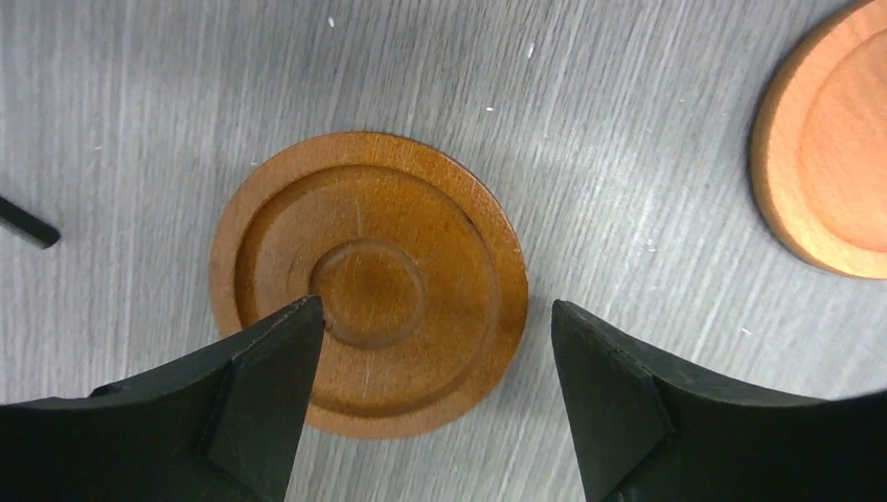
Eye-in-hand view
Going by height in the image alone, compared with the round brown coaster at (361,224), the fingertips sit lower.
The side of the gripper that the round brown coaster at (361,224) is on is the left.
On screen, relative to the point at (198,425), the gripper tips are higher.
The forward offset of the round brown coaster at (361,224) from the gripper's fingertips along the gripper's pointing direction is 22 millimeters.
